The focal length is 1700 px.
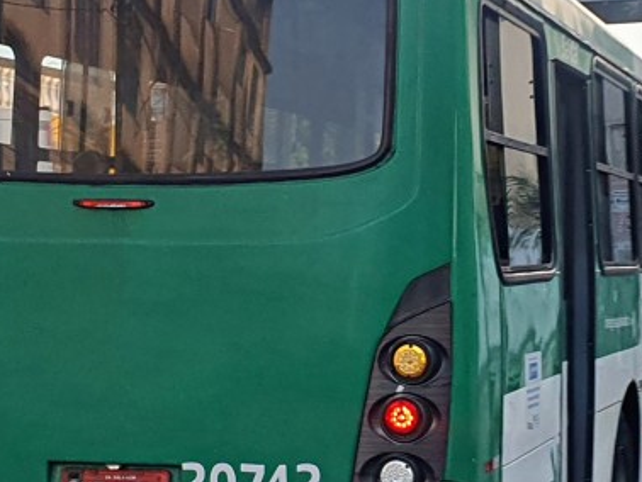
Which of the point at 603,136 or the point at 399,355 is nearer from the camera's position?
the point at 399,355

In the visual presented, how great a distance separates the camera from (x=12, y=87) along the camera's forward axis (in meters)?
6.18

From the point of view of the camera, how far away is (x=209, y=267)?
19.3 ft

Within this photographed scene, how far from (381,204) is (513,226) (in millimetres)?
879

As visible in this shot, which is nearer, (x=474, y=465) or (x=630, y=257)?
(x=474, y=465)

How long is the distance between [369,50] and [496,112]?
0.67 meters

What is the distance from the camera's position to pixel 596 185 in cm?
832

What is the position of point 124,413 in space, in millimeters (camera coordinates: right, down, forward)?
(-683, 600, 5912)

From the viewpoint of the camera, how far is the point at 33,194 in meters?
6.06

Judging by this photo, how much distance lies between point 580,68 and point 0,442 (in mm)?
3422

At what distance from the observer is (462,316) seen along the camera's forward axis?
5.77 meters

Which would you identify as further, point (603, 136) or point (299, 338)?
point (603, 136)

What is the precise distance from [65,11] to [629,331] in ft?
13.8

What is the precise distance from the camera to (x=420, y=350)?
18.9 feet

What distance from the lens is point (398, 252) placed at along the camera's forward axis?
5.78 metres

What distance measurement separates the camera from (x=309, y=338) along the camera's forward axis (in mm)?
5816

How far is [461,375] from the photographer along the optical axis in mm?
5732

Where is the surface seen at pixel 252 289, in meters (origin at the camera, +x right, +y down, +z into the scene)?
(-0.24, 0.17, 5.86)

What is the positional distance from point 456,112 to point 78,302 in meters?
1.48

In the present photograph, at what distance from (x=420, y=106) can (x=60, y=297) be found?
1433 millimetres

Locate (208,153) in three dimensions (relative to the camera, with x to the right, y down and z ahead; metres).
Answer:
(-0.39, -0.31, 5.94)
